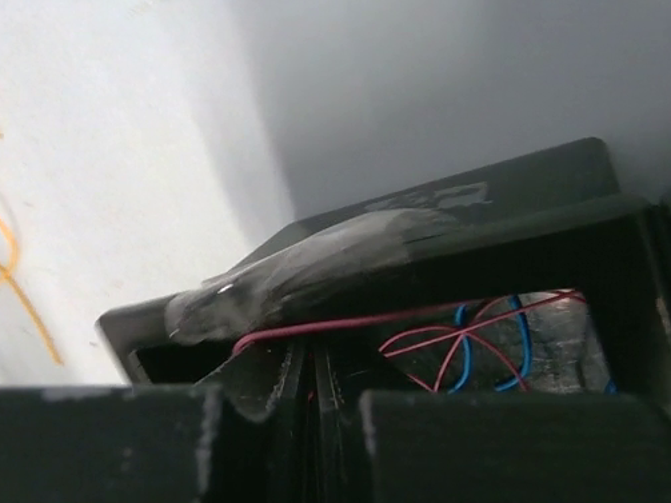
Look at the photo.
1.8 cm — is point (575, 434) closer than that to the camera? nope
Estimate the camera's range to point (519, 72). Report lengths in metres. 0.132 m
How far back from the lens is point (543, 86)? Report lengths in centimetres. 13.1 cm
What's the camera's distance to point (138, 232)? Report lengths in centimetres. 23.0 cm
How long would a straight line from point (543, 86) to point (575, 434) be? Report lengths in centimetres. 11.7 cm
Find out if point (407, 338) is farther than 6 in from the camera yep
